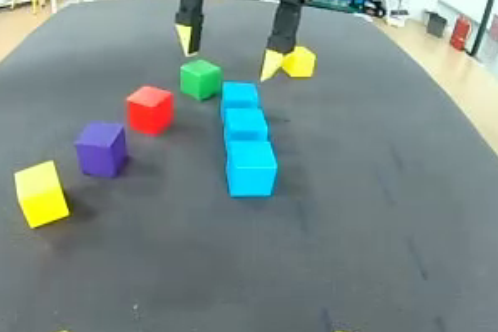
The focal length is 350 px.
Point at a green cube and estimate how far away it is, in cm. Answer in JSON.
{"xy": [201, 77], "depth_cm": 32.9}
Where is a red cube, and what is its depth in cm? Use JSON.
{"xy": [149, 105], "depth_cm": 28.2}
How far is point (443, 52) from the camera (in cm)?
309.1
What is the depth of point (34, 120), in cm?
31.7
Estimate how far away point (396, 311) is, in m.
0.198
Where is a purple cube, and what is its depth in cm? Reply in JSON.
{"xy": [101, 142], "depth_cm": 24.4}
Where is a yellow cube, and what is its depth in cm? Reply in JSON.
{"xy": [39, 186], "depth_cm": 21.2}
